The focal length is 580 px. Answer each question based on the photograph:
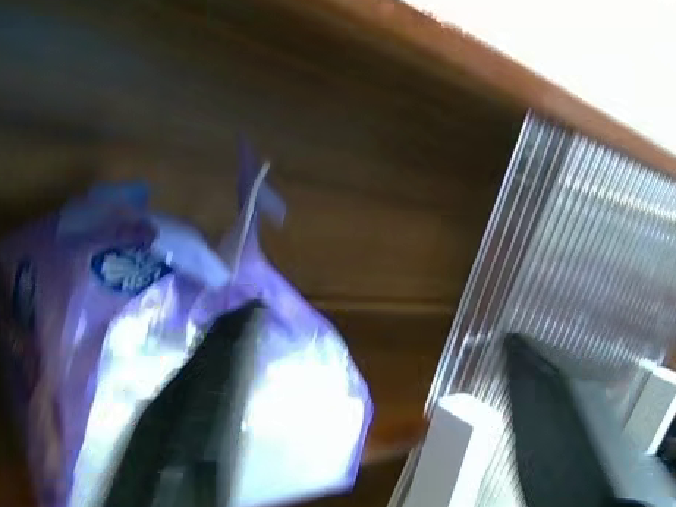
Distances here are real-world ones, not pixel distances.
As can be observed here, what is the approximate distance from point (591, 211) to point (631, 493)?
0.212 metres

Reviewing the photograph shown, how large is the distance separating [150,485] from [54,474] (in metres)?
0.102

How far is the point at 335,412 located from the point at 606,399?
0.379ft

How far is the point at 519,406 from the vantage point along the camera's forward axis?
104 millimetres

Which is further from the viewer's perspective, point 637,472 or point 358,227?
point 358,227

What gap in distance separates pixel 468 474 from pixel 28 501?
174 millimetres

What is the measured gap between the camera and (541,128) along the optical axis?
0.225 m

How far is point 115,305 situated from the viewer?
0.534 feet

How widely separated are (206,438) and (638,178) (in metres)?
0.266

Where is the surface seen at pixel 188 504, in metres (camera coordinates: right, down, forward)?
(-0.020, 0.033, 0.075)

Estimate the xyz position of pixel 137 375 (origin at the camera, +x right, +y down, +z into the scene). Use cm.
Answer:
(-5.7, 3.5, 16.2)

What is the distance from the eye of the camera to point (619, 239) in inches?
11.56

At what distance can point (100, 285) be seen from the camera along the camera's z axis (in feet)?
0.546

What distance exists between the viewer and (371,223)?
1.402 feet

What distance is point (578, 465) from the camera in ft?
0.274

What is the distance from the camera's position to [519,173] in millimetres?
227

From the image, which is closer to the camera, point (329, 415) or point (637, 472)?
point (637, 472)

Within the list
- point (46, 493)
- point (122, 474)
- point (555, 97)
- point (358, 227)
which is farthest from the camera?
point (358, 227)

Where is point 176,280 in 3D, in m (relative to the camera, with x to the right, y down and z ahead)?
(-0.050, 0.008, 0.179)

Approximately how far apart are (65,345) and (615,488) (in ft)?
0.454

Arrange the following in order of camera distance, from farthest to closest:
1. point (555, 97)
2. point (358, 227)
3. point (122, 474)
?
point (358, 227), point (555, 97), point (122, 474)

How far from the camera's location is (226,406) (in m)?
0.087
